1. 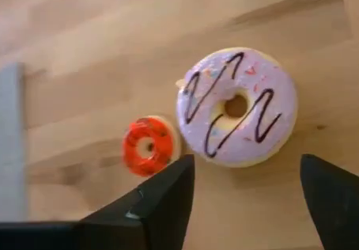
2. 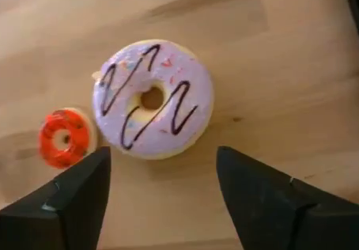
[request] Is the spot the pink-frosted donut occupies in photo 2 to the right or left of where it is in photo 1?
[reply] left
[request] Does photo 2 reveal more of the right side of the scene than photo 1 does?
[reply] yes
